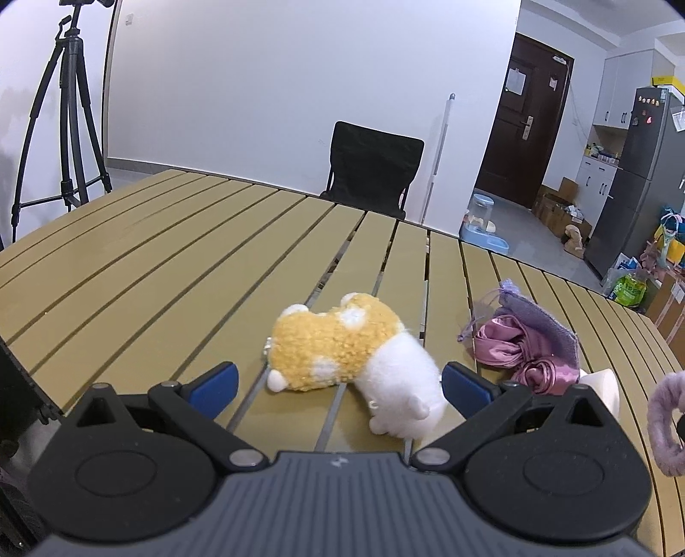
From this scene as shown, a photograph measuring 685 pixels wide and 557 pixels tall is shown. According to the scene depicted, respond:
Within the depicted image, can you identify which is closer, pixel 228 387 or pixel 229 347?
pixel 228 387

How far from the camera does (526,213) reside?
11.097 feet

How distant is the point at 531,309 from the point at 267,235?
0.345 m

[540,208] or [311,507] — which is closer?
[311,507]

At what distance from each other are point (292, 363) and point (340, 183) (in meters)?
1.170

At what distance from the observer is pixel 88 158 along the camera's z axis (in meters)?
0.729

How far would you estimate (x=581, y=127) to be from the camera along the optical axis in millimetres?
2797

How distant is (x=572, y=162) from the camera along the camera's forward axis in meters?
3.066

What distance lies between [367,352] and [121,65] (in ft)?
9.644

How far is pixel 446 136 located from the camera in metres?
1.490

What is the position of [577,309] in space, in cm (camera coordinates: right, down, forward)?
(40.4, 3.7, 43.9)

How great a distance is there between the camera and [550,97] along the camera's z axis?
9.119 feet

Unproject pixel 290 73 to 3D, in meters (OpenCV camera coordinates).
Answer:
(-0.289, -1.209, 1.508)

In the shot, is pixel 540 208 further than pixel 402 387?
Yes

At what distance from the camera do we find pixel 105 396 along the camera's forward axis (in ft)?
0.235

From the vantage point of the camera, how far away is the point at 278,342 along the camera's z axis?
0.706 feet

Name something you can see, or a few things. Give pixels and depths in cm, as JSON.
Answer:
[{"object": "yellow-and-white plush toy", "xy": [343, 347], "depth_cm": 21.9}, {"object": "slatted table", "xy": [150, 266], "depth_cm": 32.6}]

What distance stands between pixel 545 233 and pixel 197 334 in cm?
350.2
